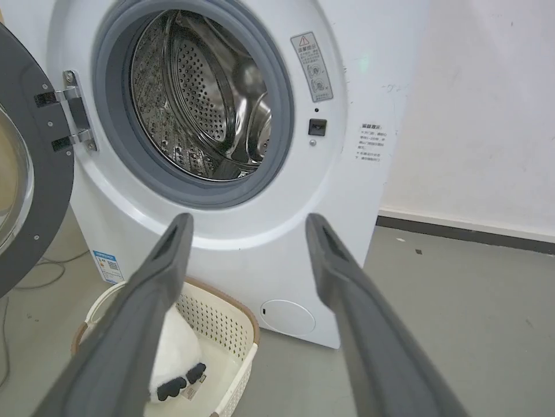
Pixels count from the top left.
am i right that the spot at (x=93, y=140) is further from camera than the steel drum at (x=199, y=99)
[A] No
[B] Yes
A
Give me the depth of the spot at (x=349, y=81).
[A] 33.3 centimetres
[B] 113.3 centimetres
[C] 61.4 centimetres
A
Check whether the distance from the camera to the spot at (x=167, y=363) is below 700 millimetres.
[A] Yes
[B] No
A
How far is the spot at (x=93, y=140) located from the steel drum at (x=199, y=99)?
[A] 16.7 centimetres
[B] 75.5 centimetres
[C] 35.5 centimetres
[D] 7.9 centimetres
C
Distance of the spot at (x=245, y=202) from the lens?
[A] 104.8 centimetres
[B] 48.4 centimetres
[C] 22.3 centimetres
B
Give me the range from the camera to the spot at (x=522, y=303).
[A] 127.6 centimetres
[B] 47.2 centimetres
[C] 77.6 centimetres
C
